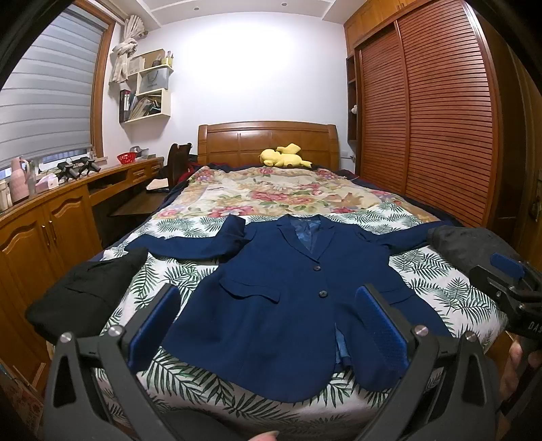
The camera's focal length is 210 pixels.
<question>how about the surface at (332, 130), is it farther than 100 cm from the camera
(A) Yes
(B) No</question>
<answer>(A) Yes</answer>
<question>Distance between the surface at (287, 357) and the bed at (437, 281) please
(A) 13 cm
(B) 7 cm
(C) 45 cm
(D) 24 cm</question>
<answer>(C) 45 cm</answer>
<question>Measure the surface at (394, 134) to the surface at (193, 339), straight line.
(A) 46 cm
(B) 87 cm
(C) 164 cm</question>
<answer>(C) 164 cm</answer>
<question>What's the depth of the bed at (437, 281) in this frame?
(A) 65 cm
(B) 164 cm
(C) 103 cm
(D) 41 cm</question>
<answer>(D) 41 cm</answer>
<question>At what distance from the camera does the surface at (287, 357) appear?
(A) 17 cm
(B) 26 cm</question>
<answer>(B) 26 cm</answer>
<question>Can you tell me which is farther away, the surface at (394, 134) or the surface at (107, 152)?
(A) the surface at (394, 134)
(B) the surface at (107, 152)</question>
<answer>(B) the surface at (107, 152)</answer>
<question>Estimate the distance from the camera to the surface at (142, 73).
(A) 146 cm
(B) 91 cm</question>
<answer>(A) 146 cm</answer>
<question>Figure out whether the surface at (411, 300) or the surface at (193, 339) is nearer the camera.
(A) the surface at (411, 300)
(B) the surface at (193, 339)</question>
<answer>(B) the surface at (193, 339)</answer>
